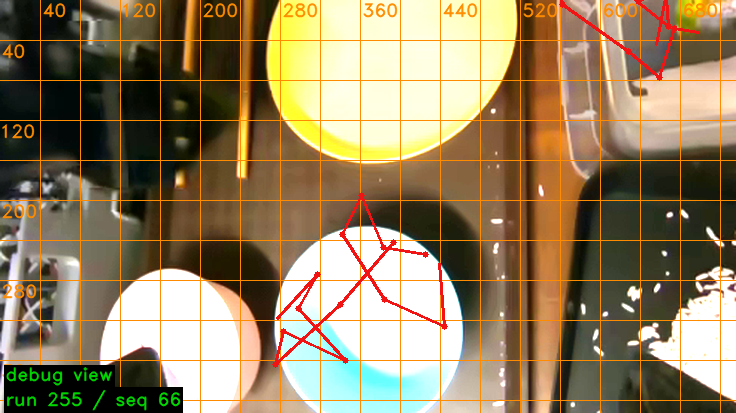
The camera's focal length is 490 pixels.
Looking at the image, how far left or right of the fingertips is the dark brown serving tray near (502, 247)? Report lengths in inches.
2.9 to the right
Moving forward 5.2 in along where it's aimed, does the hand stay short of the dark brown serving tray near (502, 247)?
yes
